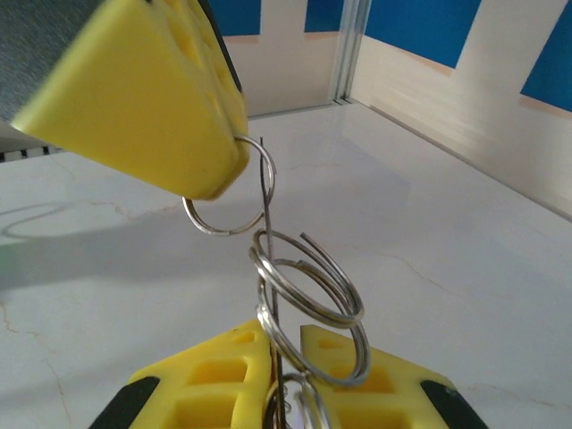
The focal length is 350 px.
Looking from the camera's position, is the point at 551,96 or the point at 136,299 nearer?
the point at 136,299

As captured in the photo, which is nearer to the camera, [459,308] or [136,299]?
[136,299]

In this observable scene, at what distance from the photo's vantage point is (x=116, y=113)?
0.213 ft

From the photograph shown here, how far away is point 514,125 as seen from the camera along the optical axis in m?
0.582

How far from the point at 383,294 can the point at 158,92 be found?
353 mm

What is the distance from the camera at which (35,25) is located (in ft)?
0.206

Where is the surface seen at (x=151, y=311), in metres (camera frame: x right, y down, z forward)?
(-0.126, 0.092, 0.331)

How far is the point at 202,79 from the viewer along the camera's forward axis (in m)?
0.075

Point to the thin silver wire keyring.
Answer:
(304, 290)

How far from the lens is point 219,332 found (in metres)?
0.321

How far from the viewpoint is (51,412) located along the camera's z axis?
25.7cm

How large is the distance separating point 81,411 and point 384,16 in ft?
2.718

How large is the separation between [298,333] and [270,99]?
0.616 m

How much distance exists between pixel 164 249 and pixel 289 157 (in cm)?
27.4

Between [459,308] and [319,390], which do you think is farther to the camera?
[459,308]

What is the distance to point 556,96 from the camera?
52.2 cm

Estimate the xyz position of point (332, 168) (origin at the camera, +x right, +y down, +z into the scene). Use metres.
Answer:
(0.078, -0.075, 0.573)

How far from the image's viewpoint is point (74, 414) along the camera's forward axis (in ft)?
0.844
